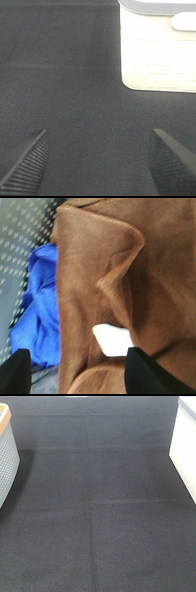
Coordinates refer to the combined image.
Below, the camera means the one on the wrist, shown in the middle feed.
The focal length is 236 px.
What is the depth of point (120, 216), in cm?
23.4
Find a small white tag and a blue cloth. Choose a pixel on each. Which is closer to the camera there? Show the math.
Small white tag: pixel (112, 339), depth ≈ 18.7 cm
Blue cloth: pixel (39, 317), depth ≈ 25.1 cm
Depths: 18.7 < 25.1
Closer: small white tag
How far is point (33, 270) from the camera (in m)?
0.24
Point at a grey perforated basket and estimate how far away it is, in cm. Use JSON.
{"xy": [5, 279], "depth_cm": 21.3}
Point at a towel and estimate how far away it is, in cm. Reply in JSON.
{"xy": [117, 279], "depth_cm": 15.0}
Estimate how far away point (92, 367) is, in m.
0.20
